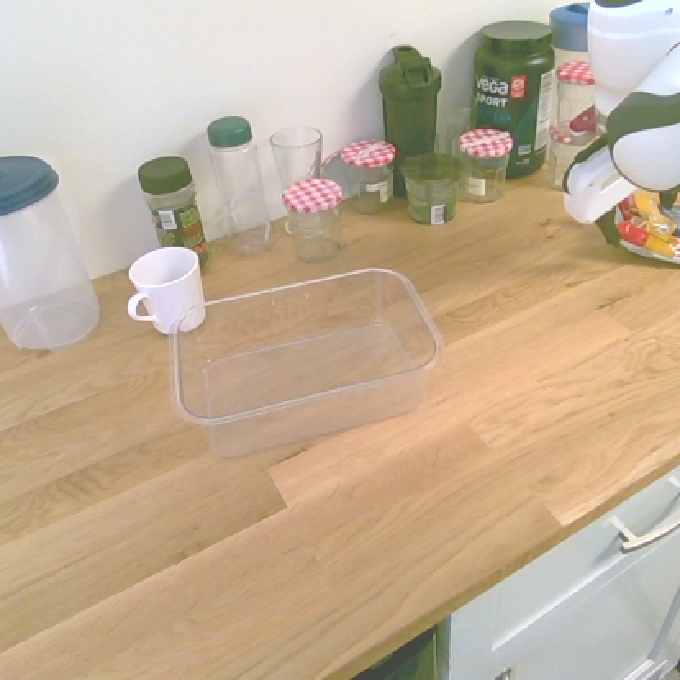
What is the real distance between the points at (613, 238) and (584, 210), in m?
0.108
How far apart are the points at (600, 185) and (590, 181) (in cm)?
2.5
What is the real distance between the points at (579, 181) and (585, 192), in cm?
1.5
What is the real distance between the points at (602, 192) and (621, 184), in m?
0.028
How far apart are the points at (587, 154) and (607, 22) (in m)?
0.146
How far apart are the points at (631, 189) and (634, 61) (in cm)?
18.5
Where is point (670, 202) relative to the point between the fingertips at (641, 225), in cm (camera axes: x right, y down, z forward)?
3.1, -2.8, -1.4
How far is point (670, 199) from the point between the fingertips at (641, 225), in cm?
4.6
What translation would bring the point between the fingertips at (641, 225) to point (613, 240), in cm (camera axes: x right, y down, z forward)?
-4.5, 2.1, -2.5
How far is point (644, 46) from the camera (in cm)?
57.6
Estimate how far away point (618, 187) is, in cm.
72.4
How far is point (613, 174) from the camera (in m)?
0.708
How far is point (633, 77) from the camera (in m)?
0.603
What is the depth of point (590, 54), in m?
0.622
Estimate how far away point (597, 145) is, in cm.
68.5
